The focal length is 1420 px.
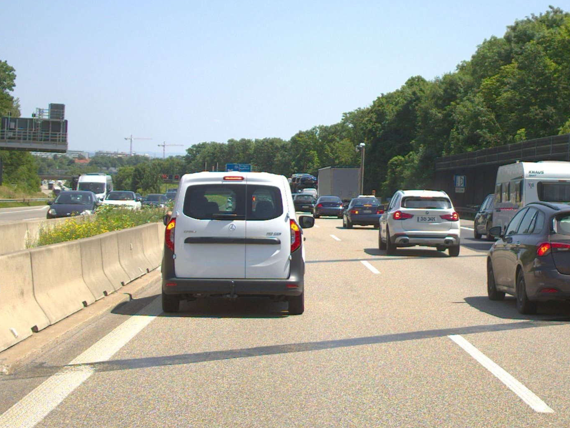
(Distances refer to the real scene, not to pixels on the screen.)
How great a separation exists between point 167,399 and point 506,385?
275 cm

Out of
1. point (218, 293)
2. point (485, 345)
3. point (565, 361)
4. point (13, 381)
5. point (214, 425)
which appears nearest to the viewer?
point (214, 425)

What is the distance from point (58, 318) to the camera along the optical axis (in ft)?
48.6

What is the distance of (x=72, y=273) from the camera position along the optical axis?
16.8 meters

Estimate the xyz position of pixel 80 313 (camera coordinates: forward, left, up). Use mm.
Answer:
(16143, 2308, -1109)

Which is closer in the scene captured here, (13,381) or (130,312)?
(13,381)

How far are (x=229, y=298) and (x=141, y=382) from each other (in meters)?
5.43

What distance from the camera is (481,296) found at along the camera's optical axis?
71.0ft

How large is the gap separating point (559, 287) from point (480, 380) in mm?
5791

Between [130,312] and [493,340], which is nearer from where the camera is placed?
[493,340]

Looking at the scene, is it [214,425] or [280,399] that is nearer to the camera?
[214,425]

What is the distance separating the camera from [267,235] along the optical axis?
16.7 metres

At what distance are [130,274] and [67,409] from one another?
11.5 m

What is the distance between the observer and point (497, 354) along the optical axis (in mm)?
13672

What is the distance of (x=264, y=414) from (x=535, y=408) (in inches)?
78.2

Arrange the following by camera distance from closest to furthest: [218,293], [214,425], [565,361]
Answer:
[214,425]
[565,361]
[218,293]

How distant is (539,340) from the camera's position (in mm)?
15139

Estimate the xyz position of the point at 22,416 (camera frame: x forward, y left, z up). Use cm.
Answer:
(970, 178, -136)

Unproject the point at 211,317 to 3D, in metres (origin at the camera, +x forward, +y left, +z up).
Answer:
(17.50, 0.90, -1.26)

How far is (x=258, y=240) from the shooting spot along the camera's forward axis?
1677 centimetres

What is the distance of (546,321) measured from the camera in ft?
58.2

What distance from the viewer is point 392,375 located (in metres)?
12.0

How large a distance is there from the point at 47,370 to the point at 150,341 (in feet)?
8.34
